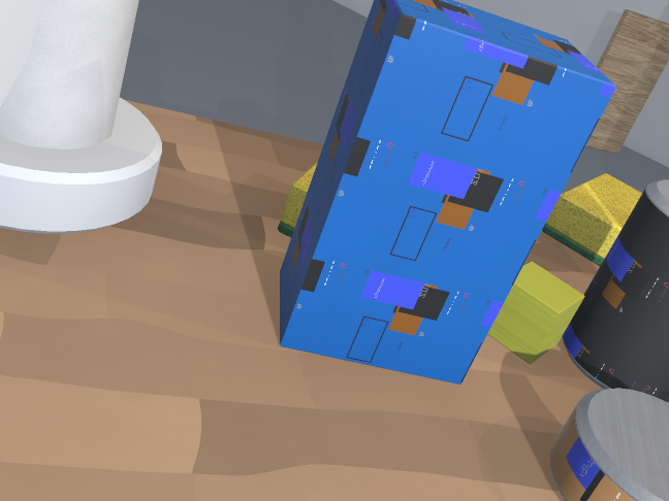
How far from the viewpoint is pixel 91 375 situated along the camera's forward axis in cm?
32.4

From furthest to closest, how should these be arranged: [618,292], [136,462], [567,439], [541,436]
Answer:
[618,292] > [541,436] > [567,439] > [136,462]

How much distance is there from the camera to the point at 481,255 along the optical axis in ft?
1.18

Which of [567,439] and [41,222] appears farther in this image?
[41,222]

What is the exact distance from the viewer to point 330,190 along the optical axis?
13.78 inches

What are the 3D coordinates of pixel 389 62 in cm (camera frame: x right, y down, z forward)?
(2.2, -7.4, 30.9)

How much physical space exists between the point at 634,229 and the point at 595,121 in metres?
0.11

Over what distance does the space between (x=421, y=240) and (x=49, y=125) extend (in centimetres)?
19.1

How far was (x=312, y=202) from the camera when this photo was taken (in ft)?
1.27

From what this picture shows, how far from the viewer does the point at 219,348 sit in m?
0.36

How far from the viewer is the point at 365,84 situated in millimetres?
332

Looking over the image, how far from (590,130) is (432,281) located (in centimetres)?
9.7

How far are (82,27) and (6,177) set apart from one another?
7.8cm

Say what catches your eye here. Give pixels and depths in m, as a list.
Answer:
- box (433,182): 0.338 m
- can (667,290): 0.402 m
- block (535,313): 0.427 m

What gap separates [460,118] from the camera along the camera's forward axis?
0.32 m

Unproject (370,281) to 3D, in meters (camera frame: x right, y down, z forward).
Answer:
(0.016, 0.014, 0.362)

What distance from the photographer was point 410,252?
35.5 cm

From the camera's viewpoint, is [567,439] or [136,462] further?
[567,439]
